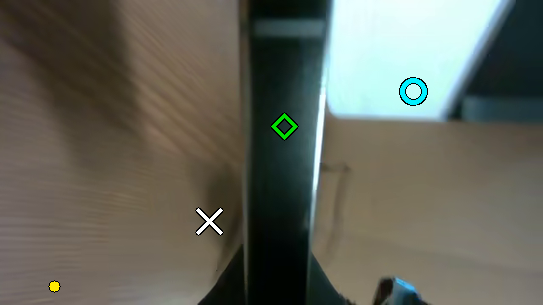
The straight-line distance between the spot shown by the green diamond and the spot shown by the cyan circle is 84.8cm.
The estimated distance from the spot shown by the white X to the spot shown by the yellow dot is 18.7cm.
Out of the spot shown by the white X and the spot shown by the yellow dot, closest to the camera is the spot shown by the yellow dot.
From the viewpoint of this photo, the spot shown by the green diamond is 4.7cm away.
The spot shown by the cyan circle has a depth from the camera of 77.8cm.
